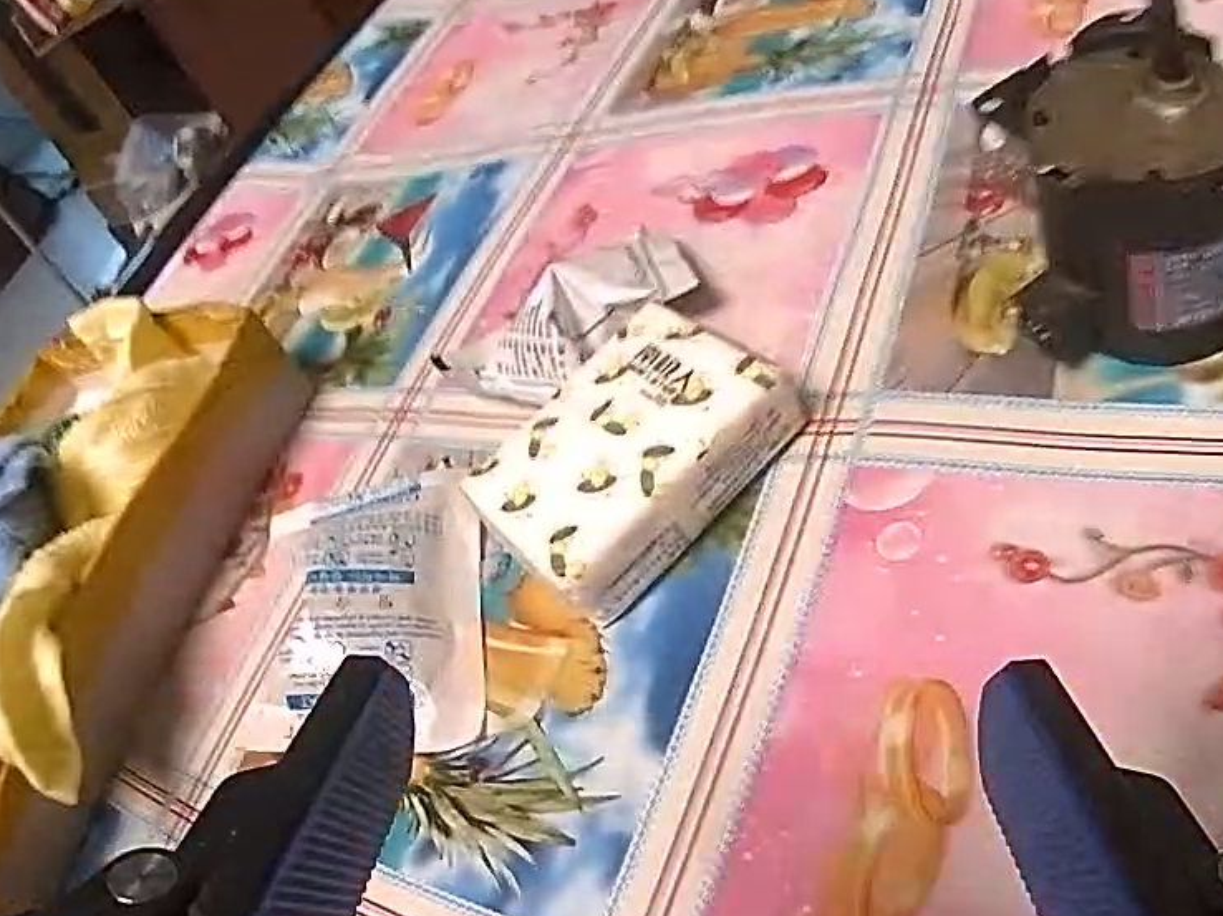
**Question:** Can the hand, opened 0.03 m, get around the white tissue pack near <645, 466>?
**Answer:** no

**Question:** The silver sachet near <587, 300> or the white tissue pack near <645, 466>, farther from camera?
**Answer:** The silver sachet, it's more distant.

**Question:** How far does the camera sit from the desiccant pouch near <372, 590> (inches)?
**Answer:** Maybe 9.7 in.

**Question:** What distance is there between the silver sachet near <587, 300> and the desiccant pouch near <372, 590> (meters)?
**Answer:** Close to 0.100 m.

